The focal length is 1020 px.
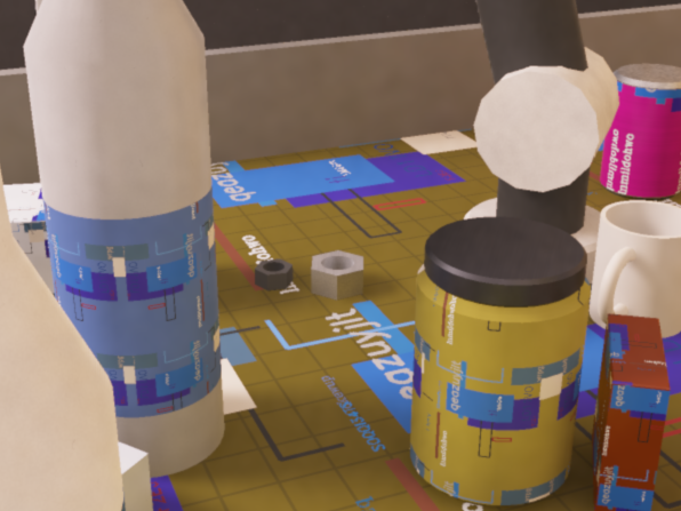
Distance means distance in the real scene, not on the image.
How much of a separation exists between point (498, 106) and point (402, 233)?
173 millimetres

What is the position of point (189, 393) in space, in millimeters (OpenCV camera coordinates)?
(-82, 75, 550)

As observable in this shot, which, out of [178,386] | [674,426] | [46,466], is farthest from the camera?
[674,426]

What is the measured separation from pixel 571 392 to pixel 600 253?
207 millimetres

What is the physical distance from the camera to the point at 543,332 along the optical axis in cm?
49.2

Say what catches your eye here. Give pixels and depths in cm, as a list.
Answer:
- can [649,132]: 90.4 cm
- nut [337,274]: 74.6 cm
- box [629,417]: 50.6 cm

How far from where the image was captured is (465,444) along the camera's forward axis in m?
0.522

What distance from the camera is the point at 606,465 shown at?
520 mm

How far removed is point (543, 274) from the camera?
48.8 cm

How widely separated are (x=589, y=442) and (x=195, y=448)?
22.6 centimetres

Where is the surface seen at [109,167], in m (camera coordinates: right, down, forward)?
(-0.110, -0.042, 0.483)

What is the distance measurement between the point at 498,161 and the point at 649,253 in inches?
5.10

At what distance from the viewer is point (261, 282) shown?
30.29 inches

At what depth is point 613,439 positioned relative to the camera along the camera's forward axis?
1.683 feet

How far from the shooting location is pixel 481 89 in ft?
3.648

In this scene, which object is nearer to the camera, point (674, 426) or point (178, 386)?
point (178, 386)

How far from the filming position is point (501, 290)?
1.589ft
